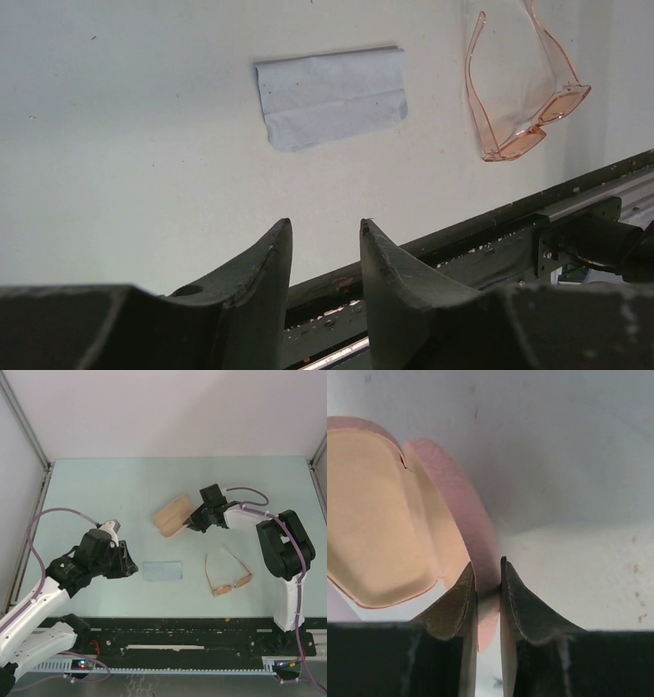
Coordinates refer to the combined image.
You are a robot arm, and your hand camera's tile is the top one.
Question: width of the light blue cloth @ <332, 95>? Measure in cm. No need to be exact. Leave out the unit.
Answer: 7

